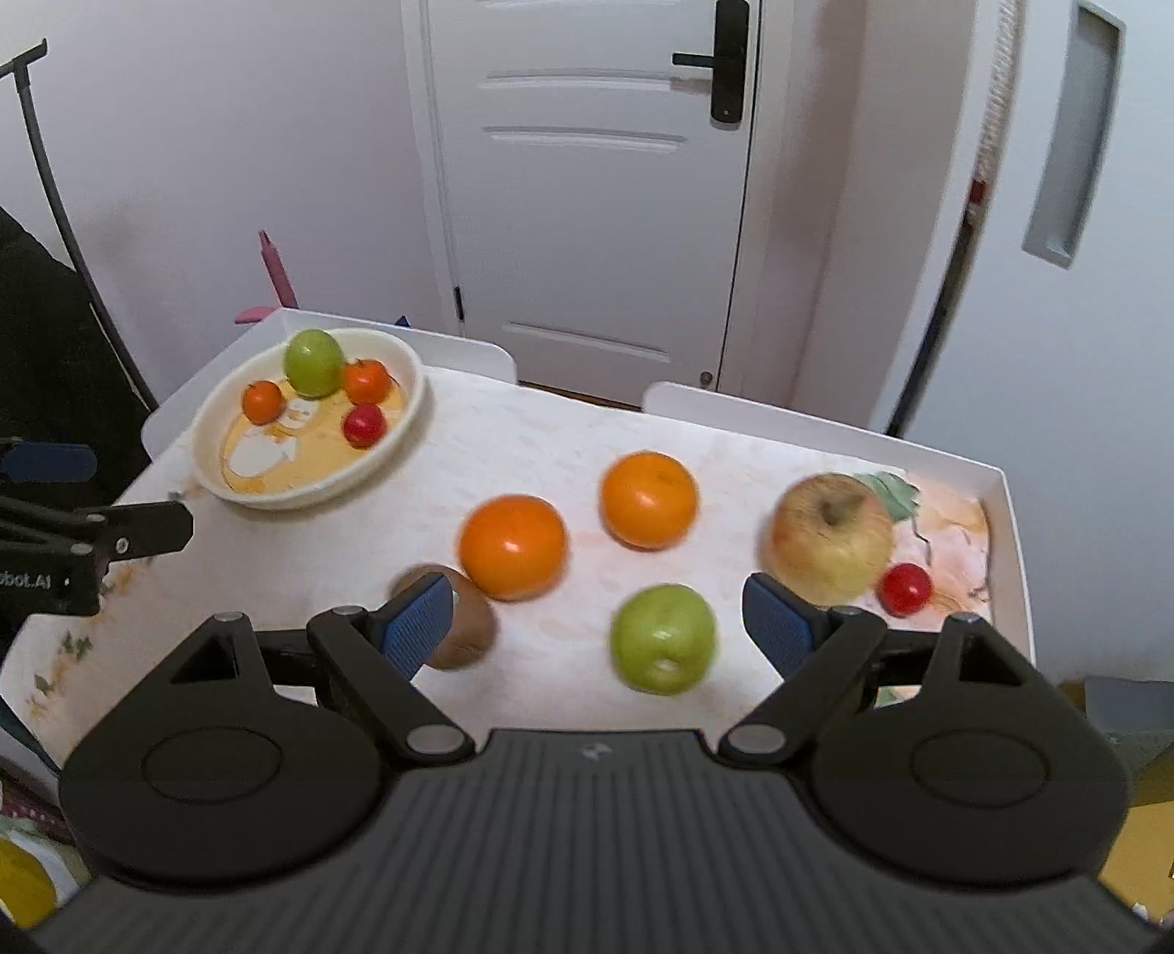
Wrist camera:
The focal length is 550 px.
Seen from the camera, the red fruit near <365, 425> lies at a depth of 14.4 inches.
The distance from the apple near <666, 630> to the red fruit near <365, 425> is 10.0 inches.
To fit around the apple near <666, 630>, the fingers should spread 1.9 inches.
